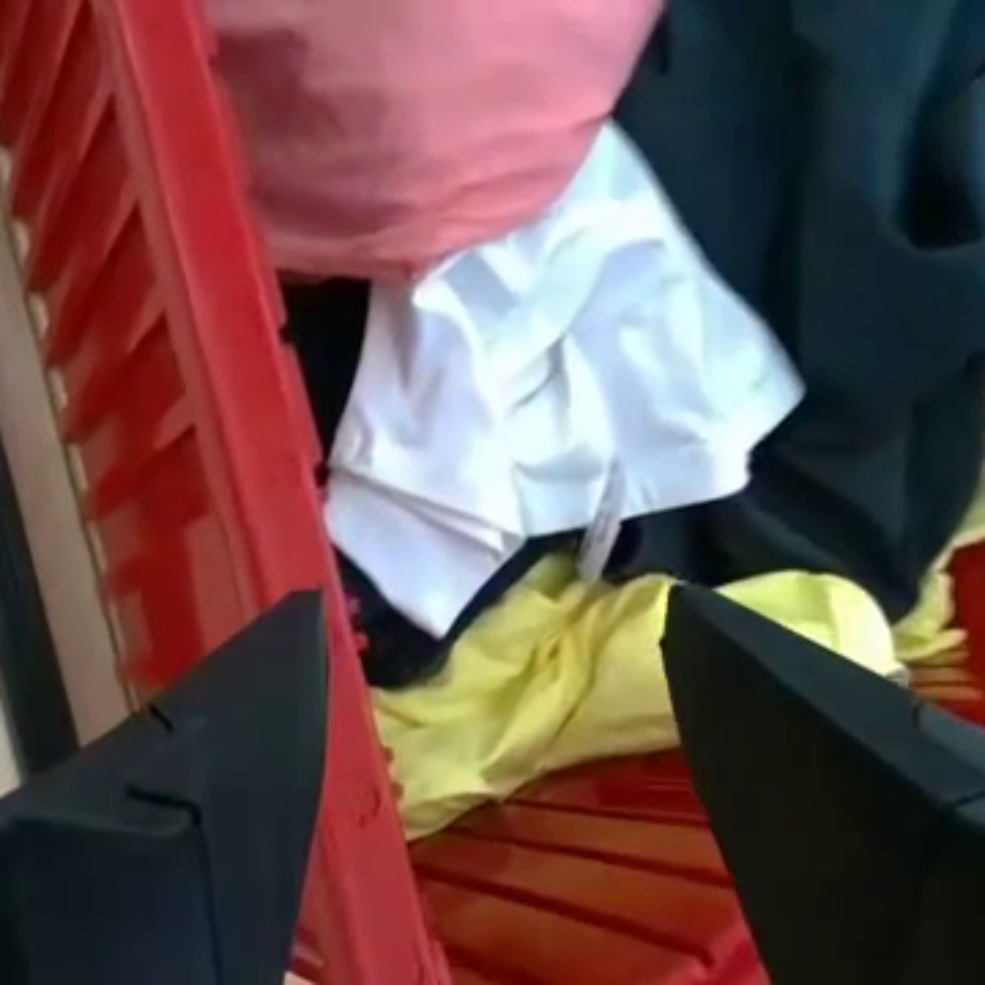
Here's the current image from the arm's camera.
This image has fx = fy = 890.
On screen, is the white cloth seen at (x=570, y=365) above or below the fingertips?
above
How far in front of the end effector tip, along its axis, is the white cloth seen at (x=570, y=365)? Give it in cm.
about 25.9 centimetres
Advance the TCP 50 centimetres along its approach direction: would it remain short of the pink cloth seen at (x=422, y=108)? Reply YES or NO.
NO
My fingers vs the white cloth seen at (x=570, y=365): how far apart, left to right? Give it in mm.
49 millimetres to the right
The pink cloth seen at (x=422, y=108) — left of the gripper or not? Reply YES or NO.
YES
